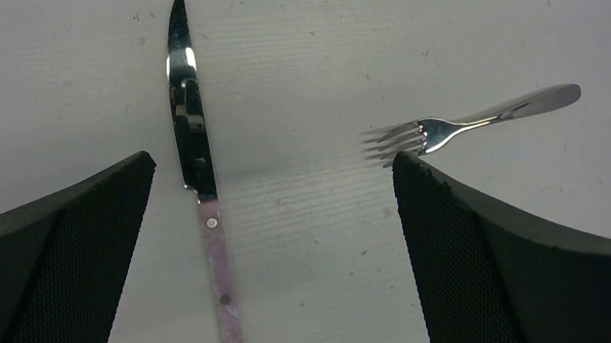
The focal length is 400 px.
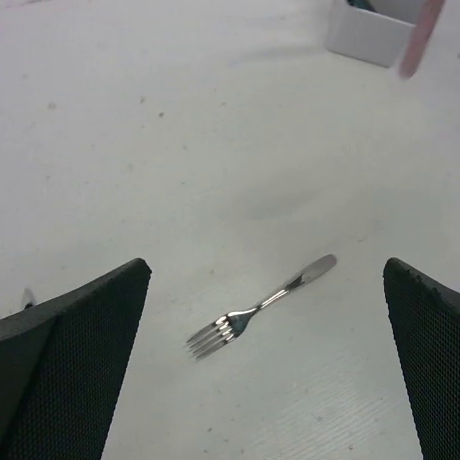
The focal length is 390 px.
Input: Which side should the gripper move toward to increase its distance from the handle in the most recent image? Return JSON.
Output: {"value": "left"}
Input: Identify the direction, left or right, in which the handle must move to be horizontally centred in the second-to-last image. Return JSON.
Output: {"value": "left"}
